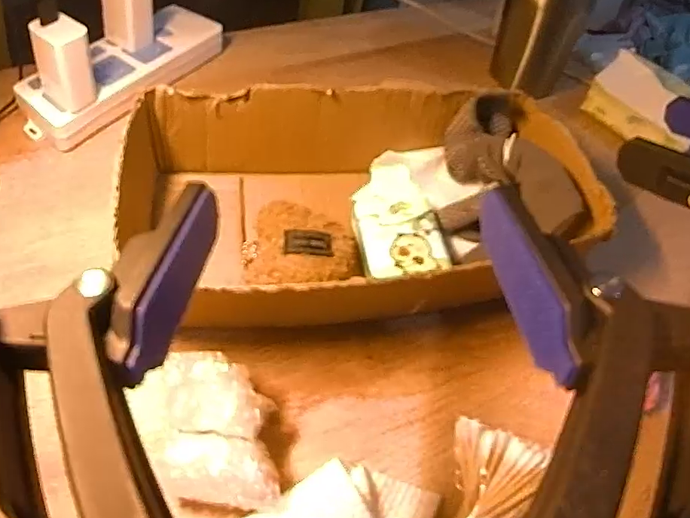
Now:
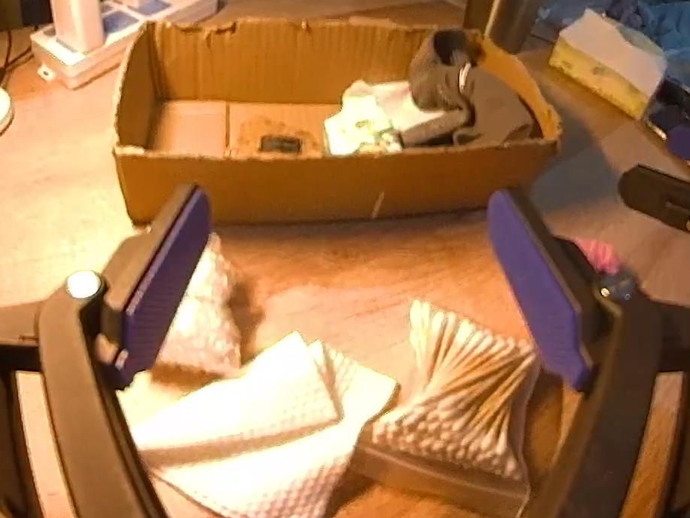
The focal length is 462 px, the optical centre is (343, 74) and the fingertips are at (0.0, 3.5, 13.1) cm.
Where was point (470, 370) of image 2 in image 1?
[520, 489]
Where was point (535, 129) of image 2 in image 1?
[586, 212]
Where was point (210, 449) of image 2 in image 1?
out of view
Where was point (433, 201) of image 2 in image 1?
[475, 295]
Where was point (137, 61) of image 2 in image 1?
[136, 135]
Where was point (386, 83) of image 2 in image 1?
[419, 150]
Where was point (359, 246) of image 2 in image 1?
[396, 348]
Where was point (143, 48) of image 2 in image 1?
[143, 121]
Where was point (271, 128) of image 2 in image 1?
[295, 218]
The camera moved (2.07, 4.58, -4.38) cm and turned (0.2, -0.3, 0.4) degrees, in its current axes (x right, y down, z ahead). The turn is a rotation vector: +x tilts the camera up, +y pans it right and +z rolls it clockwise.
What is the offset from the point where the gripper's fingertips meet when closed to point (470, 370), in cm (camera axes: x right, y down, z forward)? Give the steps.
Same point in image 1: (520, 489)
Lens distortion: too large to triangulate
Depth by eye ~ 16.8 cm
Right of the camera ~ 5.6 cm
Down from the camera ~ 13.1 cm
From the fingertips = (right, down, depth) - fingertips = (5.6, 13.1, 16.8) - (0.0, 3.5, 13.1) = (5.6, 9.6, 3.7) cm
Would closing now pinch that exact spot? no
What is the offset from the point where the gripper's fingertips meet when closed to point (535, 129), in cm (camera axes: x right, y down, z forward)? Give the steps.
Same point in image 1: (586, 212)
Lens distortion: too large to triangulate
Depth by eye ~ 28.9 cm
Right of the camera ~ 12.9 cm
Down from the camera ~ 3.7 cm
From the fingertips = (right, down, depth) - fingertips = (12.9, 3.7, 28.9) - (0.0, 3.5, 13.1) = (12.9, 0.2, 15.8) cm
Would closing now pinch that exact spot? no
